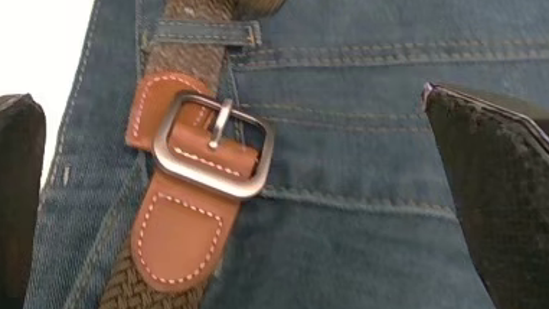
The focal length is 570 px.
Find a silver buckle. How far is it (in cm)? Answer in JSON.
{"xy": [173, 165], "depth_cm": 18.5}
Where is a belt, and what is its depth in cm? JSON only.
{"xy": [206, 172], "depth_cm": 18.5}
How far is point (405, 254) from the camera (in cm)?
18.5
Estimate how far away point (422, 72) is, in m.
0.22
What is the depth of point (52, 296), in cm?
19.5
